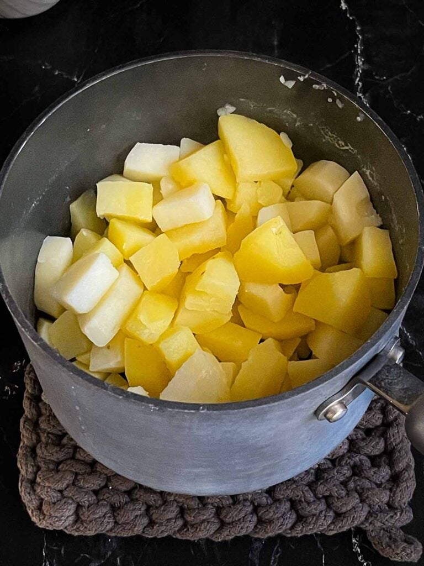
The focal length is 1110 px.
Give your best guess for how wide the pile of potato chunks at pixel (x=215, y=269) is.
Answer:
0.168 metres
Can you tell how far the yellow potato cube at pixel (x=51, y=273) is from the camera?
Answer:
0.531 metres
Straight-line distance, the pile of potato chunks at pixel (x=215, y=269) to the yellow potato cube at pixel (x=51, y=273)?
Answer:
0.081 metres
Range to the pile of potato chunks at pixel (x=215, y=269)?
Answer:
0.510 metres
